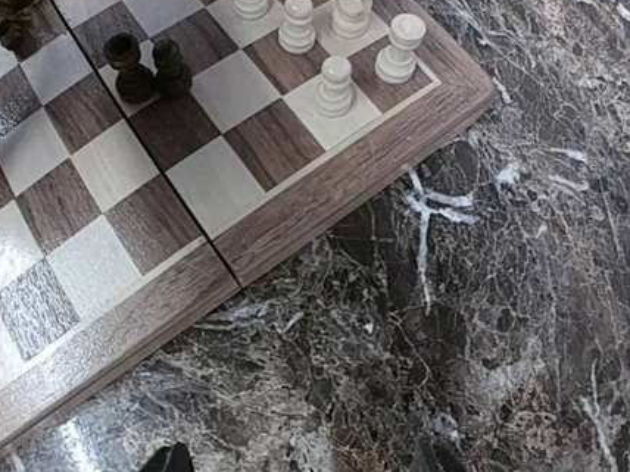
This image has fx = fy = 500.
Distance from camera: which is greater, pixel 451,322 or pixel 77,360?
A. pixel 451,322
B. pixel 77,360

A.

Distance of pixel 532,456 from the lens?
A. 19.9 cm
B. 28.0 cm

A.

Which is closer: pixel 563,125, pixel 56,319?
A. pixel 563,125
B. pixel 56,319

B.

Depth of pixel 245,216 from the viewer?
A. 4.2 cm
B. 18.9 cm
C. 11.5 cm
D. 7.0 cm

B.

